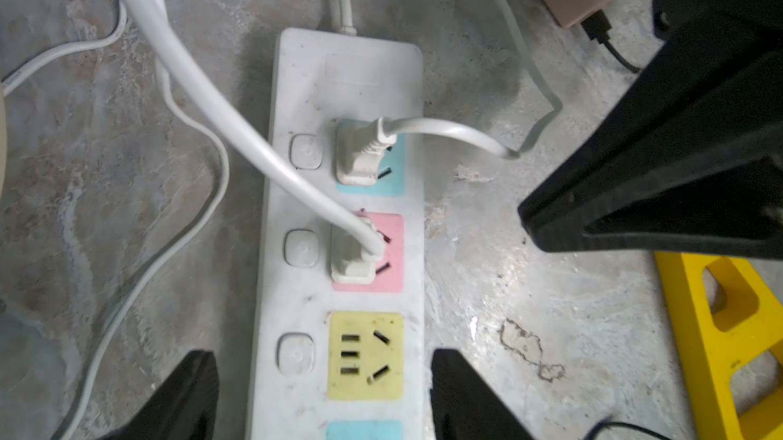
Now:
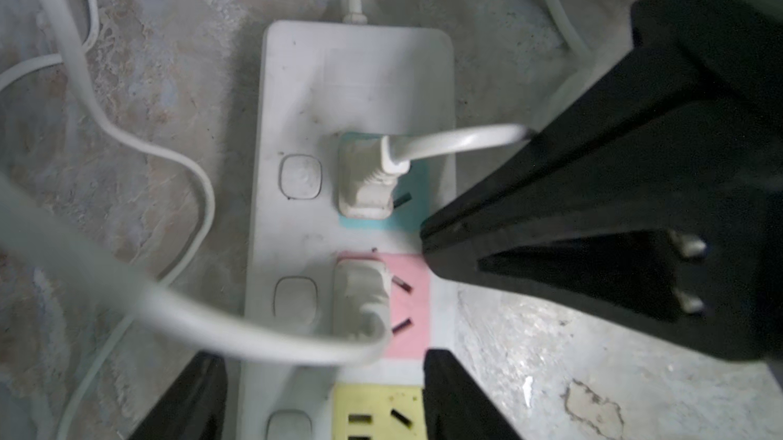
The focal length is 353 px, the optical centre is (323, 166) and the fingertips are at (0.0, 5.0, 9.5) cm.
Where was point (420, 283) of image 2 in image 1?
[397, 236]
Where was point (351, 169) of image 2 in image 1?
[349, 144]
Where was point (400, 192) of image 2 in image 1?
[383, 166]
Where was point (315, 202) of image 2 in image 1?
[317, 172]
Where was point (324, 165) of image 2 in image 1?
[325, 143]
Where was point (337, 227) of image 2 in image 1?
[334, 191]
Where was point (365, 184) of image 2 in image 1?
[362, 154]
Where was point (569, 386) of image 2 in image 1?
[503, 323]
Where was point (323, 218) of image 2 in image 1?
[323, 184]
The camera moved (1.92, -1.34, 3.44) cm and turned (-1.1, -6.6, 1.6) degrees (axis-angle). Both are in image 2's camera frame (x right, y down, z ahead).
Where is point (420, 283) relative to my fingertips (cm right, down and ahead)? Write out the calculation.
In image 1: (397, 236)
Lens distortion: small
Without the rotation = (397, 236) rotated by (1.1, 6.6, -1.6) degrees = (442, 228)
Parallax in y = 228 - 283 = -55 px
Pixels from centre = 228 - 166 = 62 px
Depth = (focal length * move down - pixels from centre * move ahead) / parallax = (353 * (-1.34) - 62 * 3.44) / (-55) = (-473.02 - 213.28) / (-55) = -686.3 / (-55) = 12.5 cm
Right of the camera: about 3.5 cm
Down from the camera: about 3.9 cm
From the fingertips = (right, down, depth) - fingertips = (3.5, 3.9, 12.5) - (0.0, 5.0, 9.5) = (3.5, -1.1, 3.0) cm
Would closing now pinch that exact spot? no
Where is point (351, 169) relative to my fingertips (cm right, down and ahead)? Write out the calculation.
In image 1: (349, 144)
Lens distortion: small
Without the rotation = (349, 144) rotated by (1.1, 6.6, -1.6) degrees = (390, 135)
Parallax in x = 390 - 351 = 39 px
Pixels from centre = 390 - 323 = 67 px
Depth = (focal length * move right - pixels from centre * move ahead) / parallax = (353 * 1.92 - 67 * 3.44) / 39 = (677.76 - 230.48) / 39 = 447.28 / 39 = 11.5 cm
Right of the camera = (x - centre x) * depth / focal length = (351 - 323) * 11.5 / 353 = 0.9 cm
Down from the camera = (y - centre y) * depth / focal length = (169 - 166) * 11.5 / 353 = 0.1 cm
From the fingertips = (right, down, depth) - fingertips = (0.9, 0.1, 11.5) - (0.0, 5.0, 9.5) = (0.9, -4.9, 2.0) cm
Would closing now pinch that exact spot? no
